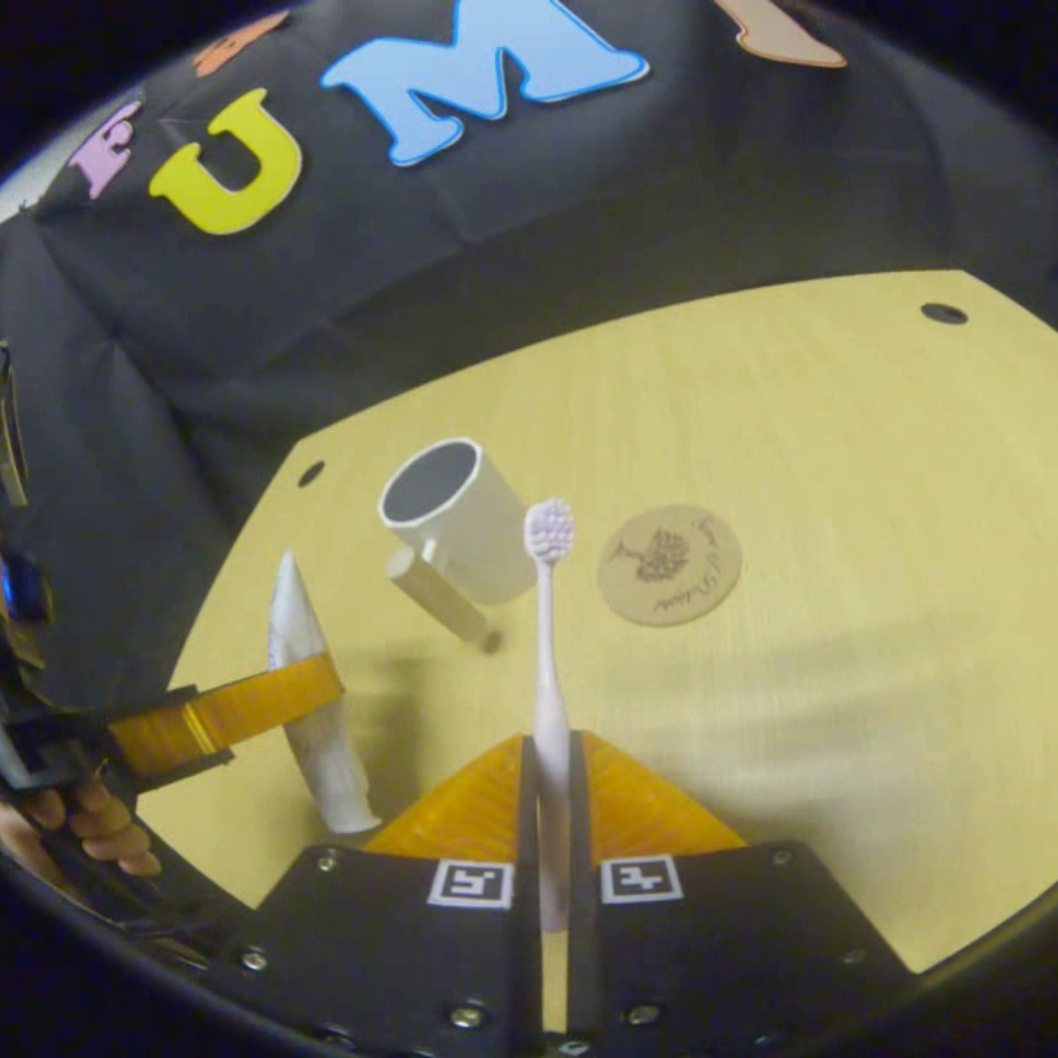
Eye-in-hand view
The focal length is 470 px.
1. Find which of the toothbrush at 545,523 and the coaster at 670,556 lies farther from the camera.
the coaster
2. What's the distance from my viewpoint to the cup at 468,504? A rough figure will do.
25 cm
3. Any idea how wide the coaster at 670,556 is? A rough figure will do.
9 cm
